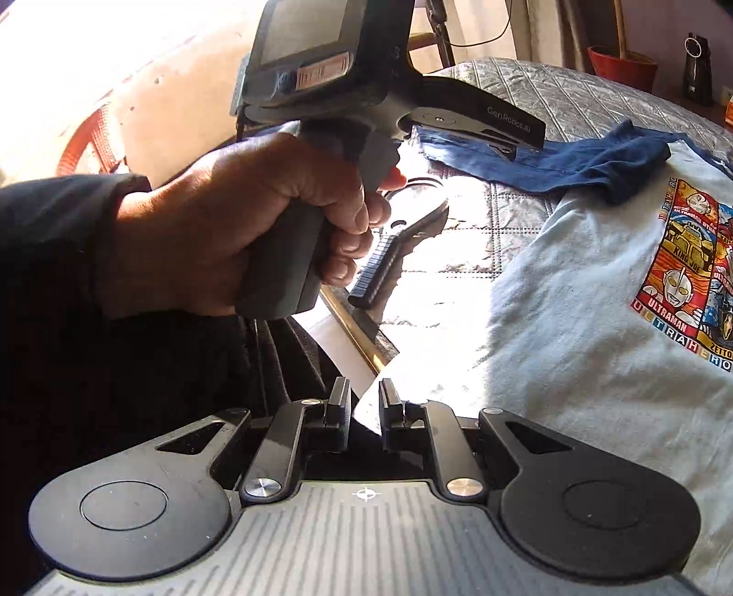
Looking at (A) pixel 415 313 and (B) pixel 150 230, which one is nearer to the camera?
(B) pixel 150 230

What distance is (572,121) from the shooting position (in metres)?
0.36

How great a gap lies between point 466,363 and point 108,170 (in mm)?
1705

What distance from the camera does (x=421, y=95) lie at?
0.14 meters

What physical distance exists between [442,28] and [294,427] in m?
1.34

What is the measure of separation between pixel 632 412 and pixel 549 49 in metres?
1.32

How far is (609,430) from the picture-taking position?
5.90 inches

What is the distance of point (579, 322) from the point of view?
0.20 meters

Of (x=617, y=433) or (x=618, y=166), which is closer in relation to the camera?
(x=617, y=433)

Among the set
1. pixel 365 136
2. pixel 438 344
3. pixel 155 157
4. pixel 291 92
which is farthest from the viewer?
pixel 155 157

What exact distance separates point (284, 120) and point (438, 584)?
0.574 ft

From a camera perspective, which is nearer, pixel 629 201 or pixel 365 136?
pixel 365 136

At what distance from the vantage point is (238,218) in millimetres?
135

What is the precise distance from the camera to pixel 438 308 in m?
0.24

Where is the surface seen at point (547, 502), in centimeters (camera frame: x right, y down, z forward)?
(3.2, 3.5, 4.7)

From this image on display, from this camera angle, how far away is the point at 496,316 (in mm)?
223

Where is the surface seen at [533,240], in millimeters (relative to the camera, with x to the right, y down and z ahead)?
(138, -55, 255)

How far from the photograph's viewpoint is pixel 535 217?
268 mm

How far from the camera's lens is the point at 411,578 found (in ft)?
0.12

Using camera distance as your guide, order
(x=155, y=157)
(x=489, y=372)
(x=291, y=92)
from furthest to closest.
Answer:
(x=155, y=157) → (x=489, y=372) → (x=291, y=92)

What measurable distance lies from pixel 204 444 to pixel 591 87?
2.271 ft

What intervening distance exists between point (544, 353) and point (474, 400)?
0.06 metres

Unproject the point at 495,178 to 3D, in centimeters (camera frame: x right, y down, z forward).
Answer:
(13.2, -13.0, 31.4)
